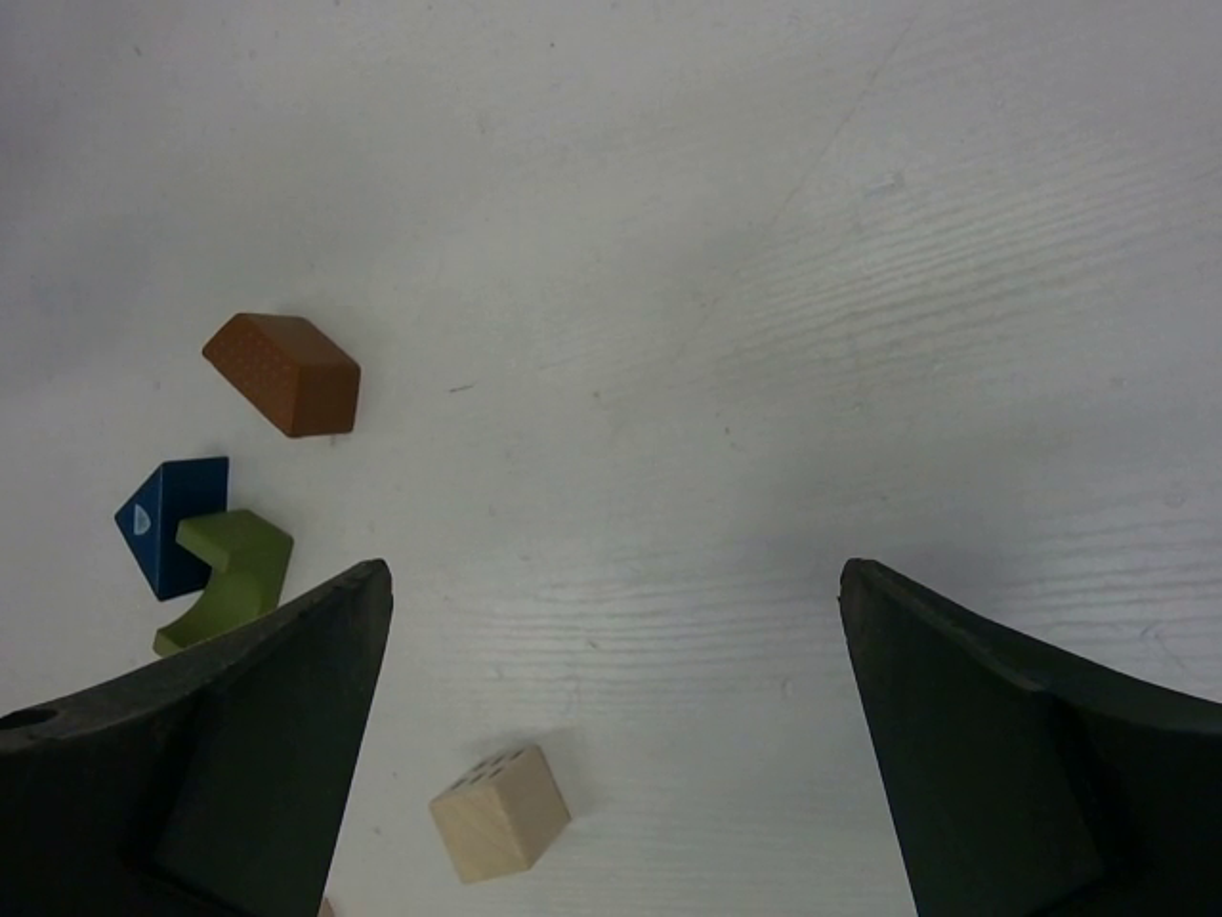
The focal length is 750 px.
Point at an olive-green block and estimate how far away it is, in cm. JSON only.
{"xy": [249, 553], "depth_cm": 28.1}
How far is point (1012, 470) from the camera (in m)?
0.19
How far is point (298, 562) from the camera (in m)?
0.30
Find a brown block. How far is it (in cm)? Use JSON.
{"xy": [503, 812], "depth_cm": 23.3}
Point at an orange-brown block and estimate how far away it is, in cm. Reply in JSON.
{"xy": [291, 371], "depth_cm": 24.9}
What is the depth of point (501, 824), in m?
0.23
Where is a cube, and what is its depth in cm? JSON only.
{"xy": [188, 488], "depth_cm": 29.1}
